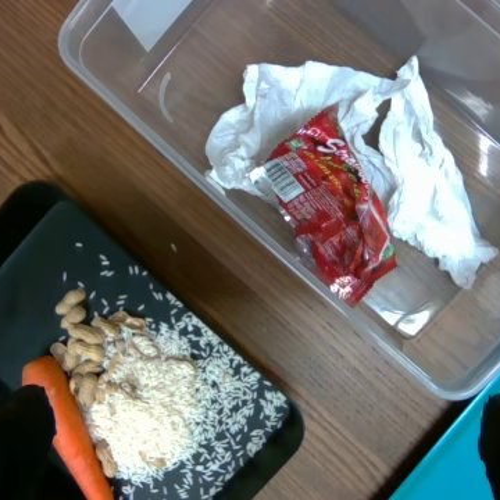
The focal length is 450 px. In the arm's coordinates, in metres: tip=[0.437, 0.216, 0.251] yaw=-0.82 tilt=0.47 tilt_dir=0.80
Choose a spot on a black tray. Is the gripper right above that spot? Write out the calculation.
Black tray: at (3, 278)
Going straight down, the gripper lands at: (276, 300)
Error right in the picture ≈ -0.217 m
Error up in the picture ≈ 0.015 m
Picture right, in the arm's axes = (cos(yaw), sin(yaw)) = (cos(-0.82), sin(-0.82)) = (0.682, -0.731)
Picture up, in the arm's axes = (-sin(yaw), cos(yaw)) = (0.731, 0.682)
Move = error right × picture right + error up × picture up = -0.217 × (0.682, -0.731) + 0.015 × (0.731, 0.682) = (-0.137, 0.169) m
Goal = tip + move = (0.437, 0.216) + (-0.137, 0.169) = (0.300, 0.385) m
Length of the move = √((-0.137)² + 0.169²) = 0.218 m
Lined up (within 0.02 m)? 0.218 ≥ 0.02, so no
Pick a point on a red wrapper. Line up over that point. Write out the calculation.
Red wrapper: at (336, 209)
Going straight down, the gripper lands at: (276, 300)
Error right in the picture ≈ 0.042 m
Error up in the picture ≈ 0.067 m
Picture right, in the arm's axes = (cos(yaw), sin(yaw)) = (cos(-0.82), sin(-0.82)) = (0.682, -0.731)
Picture up, in the arm's axes = (-sin(yaw), cos(yaw)) = (0.731, 0.682)
Move = error right × picture right + error up × picture up = 0.042 × (0.682, -0.731) + 0.067 × (0.731, 0.682) = (0.078, 0.015) m
Goal = tip + move = (0.437, 0.216) + (0.078, 0.015) = (0.515, 0.231) m
Length of the move = √(0.078² + 0.015²) = 0.079 m
Lined up already (within 0.02 m)? 0.079 ≥ 0.02, so no
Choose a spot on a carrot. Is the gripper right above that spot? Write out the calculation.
Carrot: at (72, 431)
Going straight down, the gripper lands at: (276, 300)
Error right in the picture ≈ -0.151 m
Error up in the picture ≈ -0.097 m
Picture right, in the arm's axes = (cos(yaw), sin(yaw)) = (cos(-0.82), sin(-0.82)) = (0.682, -0.731)
Picture up, in the arm's axes = (-sin(yaw), cos(yaw)) = (0.731, 0.682)
Move = error right × picture right + error up × picture up = -0.151 × (0.682, -0.731) + (-0.097) × (0.731, 0.682) = (-0.174, 0.044) m
Goal = tip + move = (0.437, 0.216) + (-0.174, 0.044) = (0.263, 0.260) m
Length of the move = √((-0.174)² + 0.044²) = 0.179 m
Lined up (within 0.02 m)? 0.179 ≥ 0.02, so no
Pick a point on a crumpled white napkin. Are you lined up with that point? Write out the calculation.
Crumpled white napkin: at (434, 181)
Going straight down, the gripper lands at: (276, 300)
Error right in the picture ≈ 0.110 m
Error up in the picture ≈ 0.087 m
Picture right, in the arm's axes = (cos(yaw), sin(yaw)) = (cos(-0.82), sin(-0.82)) = (0.682, -0.731)
Picture up, in the arm's axes = (-sin(yaw), cos(yaw)) = (0.731, 0.682)
Move = error right × picture right + error up × picture up = 0.110 × (0.682, -0.731) + 0.087 × (0.731, 0.682) = (0.139, -0.021) m
Goal = tip + move = (0.437, 0.216) + (0.139, -0.021) = (0.576, 0.195) m
Length of the move = √(0.139² + (-0.021)²) = 0.141 m
Lined up (within 0.02 m)? 0.141 ≥ 0.02, so no
